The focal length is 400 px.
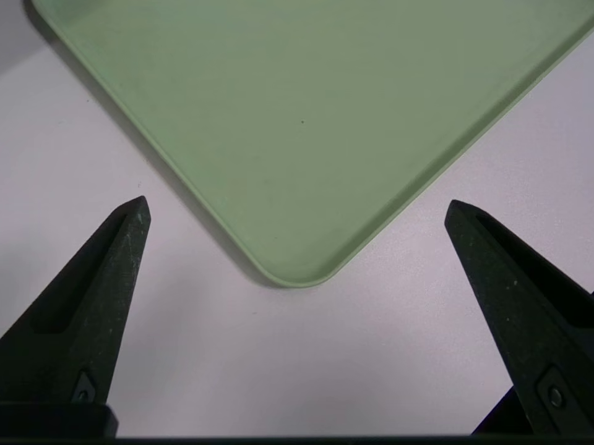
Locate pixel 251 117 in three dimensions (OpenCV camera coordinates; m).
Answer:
(-0.030, -0.069, 0.261)

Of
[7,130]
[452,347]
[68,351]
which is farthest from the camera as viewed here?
[452,347]

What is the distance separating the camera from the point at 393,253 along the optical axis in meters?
0.272

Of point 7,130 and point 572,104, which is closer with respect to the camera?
point 7,130

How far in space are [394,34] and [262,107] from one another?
4.60 inches

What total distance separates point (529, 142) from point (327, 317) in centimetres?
20.5

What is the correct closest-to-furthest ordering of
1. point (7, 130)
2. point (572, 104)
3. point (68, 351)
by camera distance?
point (68, 351), point (7, 130), point (572, 104)

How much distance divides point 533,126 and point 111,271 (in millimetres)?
328

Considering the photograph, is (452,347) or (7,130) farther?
(452,347)

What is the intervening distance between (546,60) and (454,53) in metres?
0.080

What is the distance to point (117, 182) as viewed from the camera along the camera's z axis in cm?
23.7

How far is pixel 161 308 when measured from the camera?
0.761 ft

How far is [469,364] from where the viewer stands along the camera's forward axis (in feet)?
0.895

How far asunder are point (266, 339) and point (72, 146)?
16.8 centimetres

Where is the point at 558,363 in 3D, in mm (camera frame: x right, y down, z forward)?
(50, 27, 80)

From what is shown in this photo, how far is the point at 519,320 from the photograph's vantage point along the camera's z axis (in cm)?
9.2

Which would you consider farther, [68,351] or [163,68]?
[163,68]

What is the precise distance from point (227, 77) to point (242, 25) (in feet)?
0.134

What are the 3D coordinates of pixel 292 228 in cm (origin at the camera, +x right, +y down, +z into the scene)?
(-0.3, 0.4, 25.6)

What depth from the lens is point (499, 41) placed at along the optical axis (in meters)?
0.318

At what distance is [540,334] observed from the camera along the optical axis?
0.085 meters

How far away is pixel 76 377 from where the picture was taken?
71mm

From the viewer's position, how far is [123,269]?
98mm
